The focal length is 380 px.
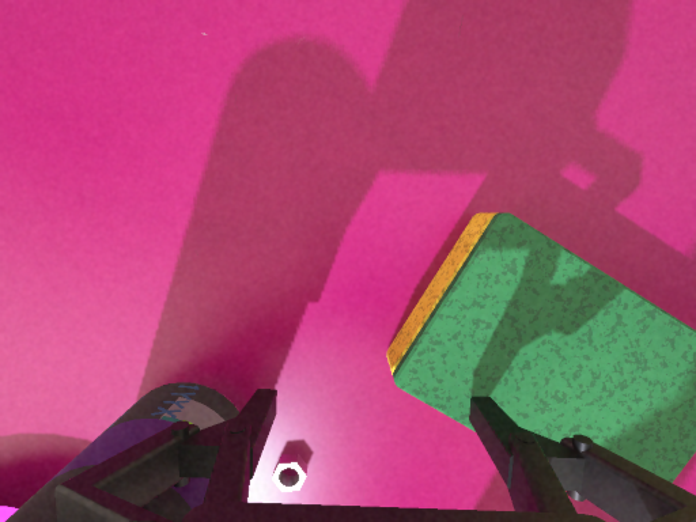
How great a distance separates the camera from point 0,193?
0.150 metres

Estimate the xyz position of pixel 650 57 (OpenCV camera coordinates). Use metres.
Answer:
(0.118, -0.079, 0.147)

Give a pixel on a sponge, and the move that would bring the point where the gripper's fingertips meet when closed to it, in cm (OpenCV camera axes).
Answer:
(551,347), offset (6.3, -1.9, 0.4)

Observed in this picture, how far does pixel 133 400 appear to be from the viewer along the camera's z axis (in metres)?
0.162

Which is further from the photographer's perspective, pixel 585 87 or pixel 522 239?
pixel 585 87

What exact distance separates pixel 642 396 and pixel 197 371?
0.171 metres

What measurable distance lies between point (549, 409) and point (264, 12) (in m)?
0.181

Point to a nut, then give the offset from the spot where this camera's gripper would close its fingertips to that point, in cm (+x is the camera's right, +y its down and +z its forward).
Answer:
(286, 479), offset (-3.6, 4.6, 3.6)

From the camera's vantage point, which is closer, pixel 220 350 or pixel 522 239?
pixel 522 239

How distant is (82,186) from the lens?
150 millimetres

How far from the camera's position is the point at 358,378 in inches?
6.37

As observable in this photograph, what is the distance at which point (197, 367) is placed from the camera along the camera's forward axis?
160 millimetres

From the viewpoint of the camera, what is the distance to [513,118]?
0.490 ft

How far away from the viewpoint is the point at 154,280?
0.155m

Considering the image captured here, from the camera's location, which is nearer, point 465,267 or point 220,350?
point 465,267

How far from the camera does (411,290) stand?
0.516ft

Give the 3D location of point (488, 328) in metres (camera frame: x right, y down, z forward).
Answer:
(0.049, 0.023, 0.131)

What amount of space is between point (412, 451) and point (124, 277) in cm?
14.4
